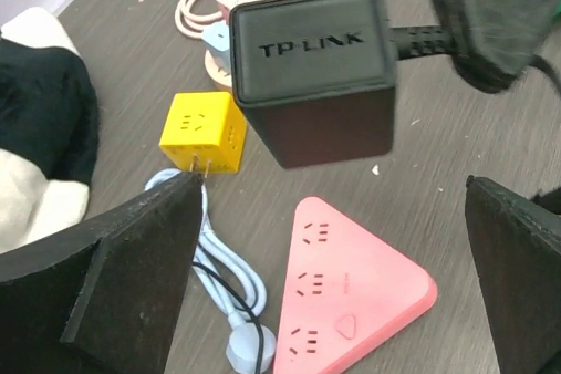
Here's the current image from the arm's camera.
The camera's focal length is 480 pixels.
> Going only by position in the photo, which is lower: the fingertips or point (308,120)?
the fingertips
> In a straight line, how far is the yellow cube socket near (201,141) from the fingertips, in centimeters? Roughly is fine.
31
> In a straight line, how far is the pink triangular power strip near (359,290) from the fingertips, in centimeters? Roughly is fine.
23
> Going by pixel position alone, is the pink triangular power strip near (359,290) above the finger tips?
no
